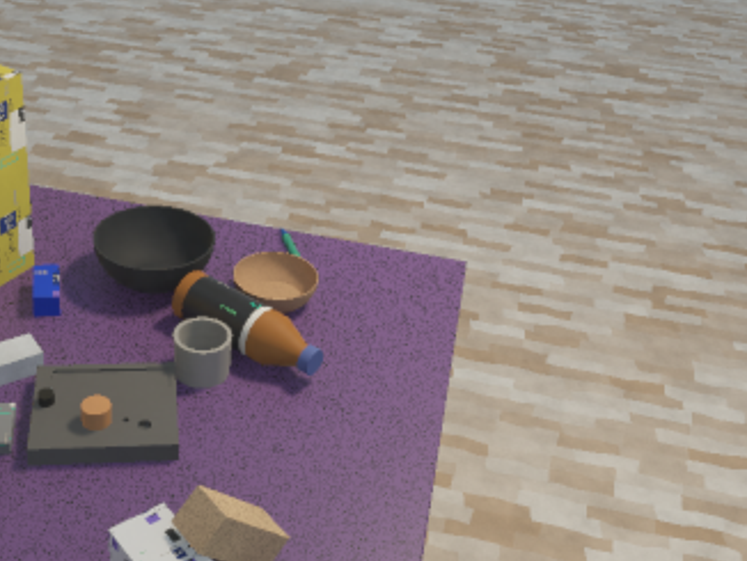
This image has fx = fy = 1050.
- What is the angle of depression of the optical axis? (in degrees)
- 34 deg
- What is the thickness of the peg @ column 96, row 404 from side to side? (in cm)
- 3 centimetres
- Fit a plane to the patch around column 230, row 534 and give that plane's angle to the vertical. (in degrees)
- 1 deg
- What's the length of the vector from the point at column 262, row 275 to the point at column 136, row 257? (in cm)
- 16 centimetres
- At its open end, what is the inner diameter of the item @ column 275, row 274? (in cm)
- 10 centimetres
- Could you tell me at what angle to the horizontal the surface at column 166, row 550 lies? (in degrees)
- 0 deg
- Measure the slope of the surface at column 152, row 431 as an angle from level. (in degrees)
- 4 deg
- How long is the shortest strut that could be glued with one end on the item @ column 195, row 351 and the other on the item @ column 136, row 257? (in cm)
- 8 centimetres
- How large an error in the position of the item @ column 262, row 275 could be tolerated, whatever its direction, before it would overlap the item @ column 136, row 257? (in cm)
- 3 centimetres
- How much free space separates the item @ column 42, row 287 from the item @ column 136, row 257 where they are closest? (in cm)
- 5 centimetres
